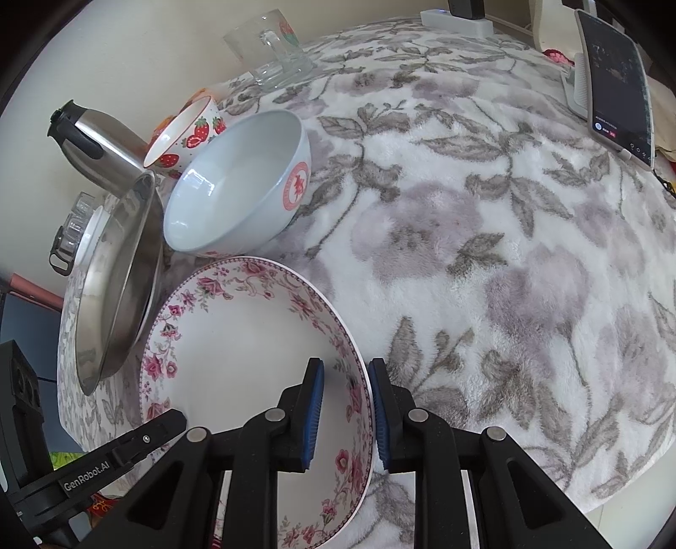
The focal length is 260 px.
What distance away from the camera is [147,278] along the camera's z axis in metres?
0.154

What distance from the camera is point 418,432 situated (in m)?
0.070

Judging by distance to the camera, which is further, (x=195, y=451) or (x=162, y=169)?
(x=162, y=169)

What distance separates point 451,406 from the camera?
0.350 feet

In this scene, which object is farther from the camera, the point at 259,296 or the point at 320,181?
the point at 320,181

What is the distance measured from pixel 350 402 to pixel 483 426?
6.5 cm

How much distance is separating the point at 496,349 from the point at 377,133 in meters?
0.167

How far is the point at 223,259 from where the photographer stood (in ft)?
0.460

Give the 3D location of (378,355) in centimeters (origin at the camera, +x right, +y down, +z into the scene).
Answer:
(1.8, 2.8, 12.6)

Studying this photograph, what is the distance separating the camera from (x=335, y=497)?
0.099 meters

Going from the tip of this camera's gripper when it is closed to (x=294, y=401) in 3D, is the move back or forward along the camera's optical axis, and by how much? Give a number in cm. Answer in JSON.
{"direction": "back", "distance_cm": 4.0}

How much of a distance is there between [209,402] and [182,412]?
3.0 centimetres

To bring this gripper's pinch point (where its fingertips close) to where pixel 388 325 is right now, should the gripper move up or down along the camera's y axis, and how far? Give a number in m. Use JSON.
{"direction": "up", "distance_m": 0.023}

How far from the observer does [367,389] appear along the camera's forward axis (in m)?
0.094

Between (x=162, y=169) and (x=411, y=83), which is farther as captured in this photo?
(x=162, y=169)

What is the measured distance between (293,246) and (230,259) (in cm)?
4.2

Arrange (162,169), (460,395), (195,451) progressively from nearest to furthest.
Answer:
(195,451), (460,395), (162,169)

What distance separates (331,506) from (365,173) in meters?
0.196

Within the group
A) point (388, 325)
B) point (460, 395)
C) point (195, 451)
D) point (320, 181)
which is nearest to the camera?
point (195, 451)

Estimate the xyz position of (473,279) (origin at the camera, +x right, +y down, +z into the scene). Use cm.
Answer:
(6.6, -0.9, 11.9)

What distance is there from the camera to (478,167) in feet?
0.435

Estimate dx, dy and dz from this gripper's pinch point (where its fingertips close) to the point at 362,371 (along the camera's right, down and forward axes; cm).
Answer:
(0.7, -0.8, -3.2)

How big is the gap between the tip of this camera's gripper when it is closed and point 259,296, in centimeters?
6.6

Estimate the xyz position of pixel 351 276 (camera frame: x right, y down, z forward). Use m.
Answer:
(0.005, -0.012, 0.143)

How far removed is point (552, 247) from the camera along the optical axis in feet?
0.348

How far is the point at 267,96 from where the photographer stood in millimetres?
250

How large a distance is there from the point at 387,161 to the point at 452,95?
103 millimetres
